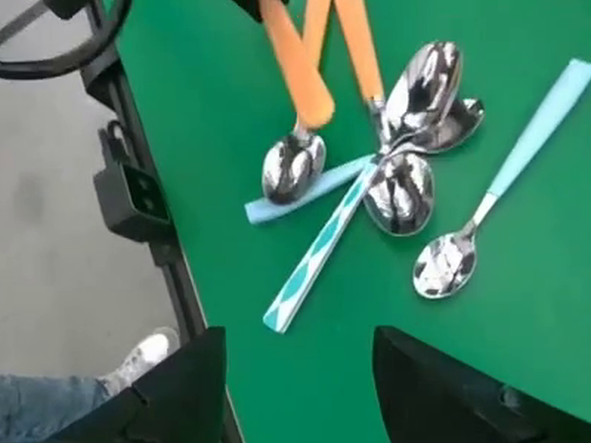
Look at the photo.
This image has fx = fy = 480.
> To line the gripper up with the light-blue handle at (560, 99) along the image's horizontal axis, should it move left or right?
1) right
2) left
1)
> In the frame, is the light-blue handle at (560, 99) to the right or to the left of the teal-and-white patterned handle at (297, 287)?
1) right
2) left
1)
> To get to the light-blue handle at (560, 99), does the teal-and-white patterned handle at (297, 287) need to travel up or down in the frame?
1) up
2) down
1)
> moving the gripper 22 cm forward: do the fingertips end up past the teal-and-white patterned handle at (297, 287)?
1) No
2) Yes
2)
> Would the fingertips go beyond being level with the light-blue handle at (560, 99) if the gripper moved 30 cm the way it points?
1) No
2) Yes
2)
